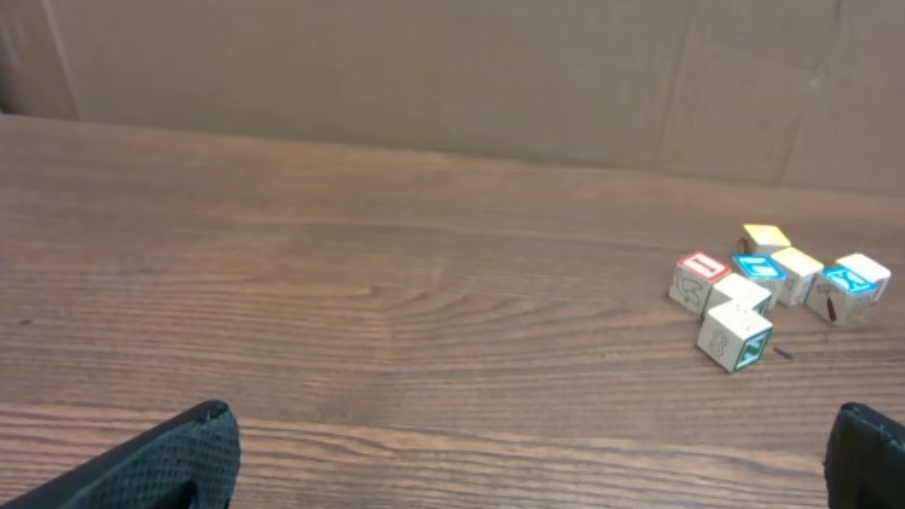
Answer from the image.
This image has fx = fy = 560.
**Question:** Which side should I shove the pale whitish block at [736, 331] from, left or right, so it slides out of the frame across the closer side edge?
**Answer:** Left

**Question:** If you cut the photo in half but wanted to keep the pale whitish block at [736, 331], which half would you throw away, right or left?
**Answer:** Left

